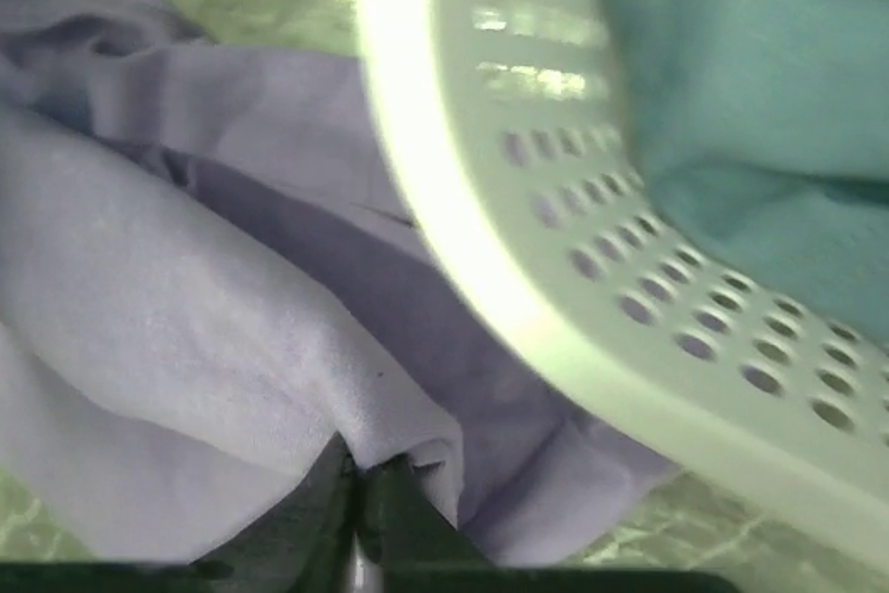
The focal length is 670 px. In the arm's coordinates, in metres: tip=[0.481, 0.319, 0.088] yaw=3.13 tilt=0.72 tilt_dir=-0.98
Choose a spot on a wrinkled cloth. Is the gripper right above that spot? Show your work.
Wrinkled cloth: at (201, 293)
Spot straight below the gripper: (455, 378)
Error right in the picture ≈ -0.053 m
Error up in the picture ≈ 0.028 m
Picture right, in the arm's axes = (cos(yaw), sin(yaw)) = (cos(3.13), sin(3.13)) = (-1.000, 0.012)
Picture up, in the arm's axes = (-sin(yaw), cos(yaw)) = (-0.012, -1.000)
Move = error right · picture right + error up · picture up = -0.053 · (-1.000, 0.012) + 0.028 · (-0.012, -1.000) = (0.053, -0.029) m
New position = tip + move = (0.481, 0.319) + (0.053, -0.029) = (0.534, 0.290) m
Length of the move = √(0.053² + (-0.029)²) = 0.060 m
Lined up (within 0.02 m)? 0.060 ≥ 0.02, so no
